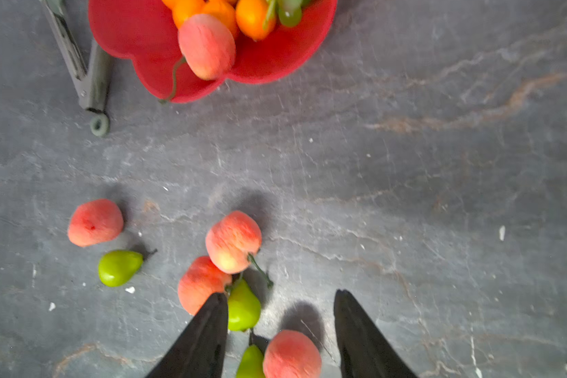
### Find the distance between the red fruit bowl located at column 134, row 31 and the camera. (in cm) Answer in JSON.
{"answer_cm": 20.7}

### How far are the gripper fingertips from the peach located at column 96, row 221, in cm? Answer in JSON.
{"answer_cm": 20.7}

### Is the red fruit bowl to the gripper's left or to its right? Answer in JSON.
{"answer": "left"}

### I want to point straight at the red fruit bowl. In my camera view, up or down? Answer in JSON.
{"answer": "up"}

